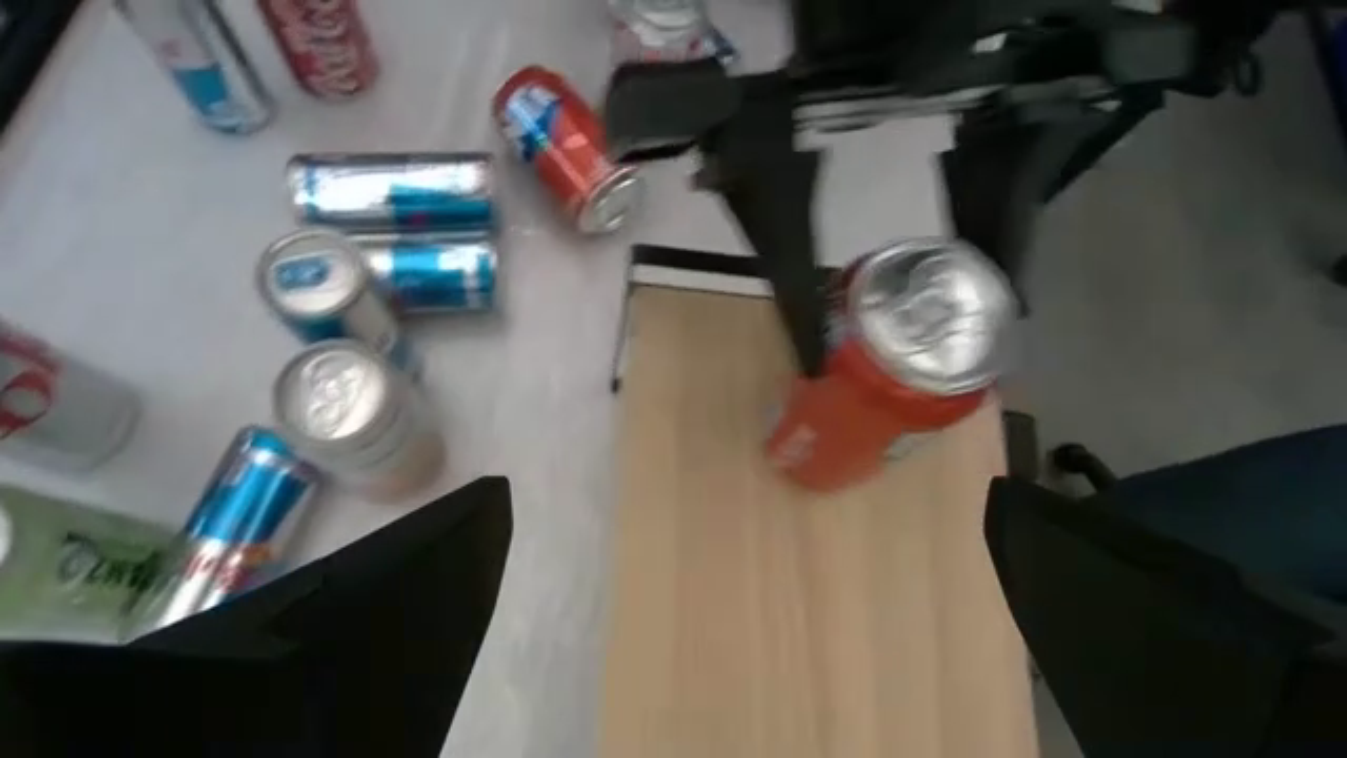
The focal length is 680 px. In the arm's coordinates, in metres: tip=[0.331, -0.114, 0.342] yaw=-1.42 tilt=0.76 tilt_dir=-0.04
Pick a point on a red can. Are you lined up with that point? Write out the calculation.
Red can: pixel (550, 125)
Going straight down, the gripper lands at: (625, 607)
Gap right in the image: about -0.055 m
Gap up in the image: about 0.329 m
Image right, in the arm's axes = (cos(yaw), sin(yaw)) = (cos(-1.42), sin(-1.42)) = (0.150, -0.989)
Image up, in the arm's axes = (-sin(yaw), cos(yaw)) = (0.989, 0.150)
Move = gap right * image right + gap up * image up = -0.055 * (0.150, -0.989) + 0.329 * (0.989, 0.150) = (0.317, 0.104) m
New position = tip + move = (0.331, -0.114) + (0.317, 0.104) = (0.648, -0.010) m
Distance to move = sqrt(0.317^2 + 0.104^2) = 0.334 m
Lined up (within 0.02 m)? 0.334 >= 0.02, so no
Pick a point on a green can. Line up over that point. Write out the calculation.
Green can: pixel (81, 554)
Going straight down, the gripper lands at: (625, 607)
Gap right in the image: about -0.257 m
Gap up in the image: about 0.026 m
Image right, in the arm's axes = (cos(yaw), sin(yaw)) = (cos(-1.42), sin(-1.42)) = (0.150, -0.989)
Image up, in the arm's axes = (-sin(yaw), cos(yaw)) = (0.989, 0.150)
Move = gap right * image right + gap up * image up = -0.257 * (0.150, -0.989) + 0.026 * (0.989, 0.150) = (-0.013, 0.258) m
New position = tip + move = (0.331, -0.114) + (-0.013, 0.258) = (0.318, 0.144) m
Distance to move = sqrt((-0.013)^2 + 0.258^2) = 0.258 m
Lined up before moving (within 0.02 m)? 0.258 >= 0.02, so no
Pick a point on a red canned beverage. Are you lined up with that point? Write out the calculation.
Red canned beverage: pixel (918, 297)
Going straight down, the gripper lands at: (625, 607)
Gap right in the image: about 0.076 m
Gap up in the image: about 0.081 m
Image right, in the arm's axes = (cos(yaw), sin(yaw)) = (cos(-1.42), sin(-1.42)) = (0.150, -0.989)
Image up, in the arm's axes = (-sin(yaw), cos(yaw)) = (0.989, 0.150)
Move = gap right * image right + gap up * image up = 0.076 * (0.150, -0.989) + 0.081 * (0.989, 0.150) = (0.092, -0.063) m
New position = tip + move = (0.331, -0.114) + (0.092, -0.063) = (0.423, -0.177) m
Distance to move = sqrt(0.092^2 + (-0.063)^2) = 0.112 m
Lined up (within 0.02 m)? 0.112 >= 0.02, so no
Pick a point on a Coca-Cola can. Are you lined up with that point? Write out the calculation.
Coca-Cola can: pixel (68, 407)
Going straight down, the gripper lands at: (625, 607)
Gap right in the image: about -0.301 m
Gap up in the image: about 0.107 m
Image right, in the arm's axes = (cos(yaw), sin(yaw)) = (cos(-1.42), sin(-1.42)) = (0.150, -0.989)
Image up, in the arm's axes = (-sin(yaw), cos(yaw)) = (0.989, 0.150)
Move = gap right * image right + gap up * image up = -0.301 * (0.150, -0.989) + 0.107 * (0.989, 0.150) = (0.061, 0.314) m
New position = tip + move = (0.331, -0.114) + (0.061, 0.314) = (0.392, 0.200) m
Distance to move = sqrt(0.061^2 + 0.314^2) = 0.320 m
Lined up (within 0.02 m)? 0.320 >= 0.02, so no
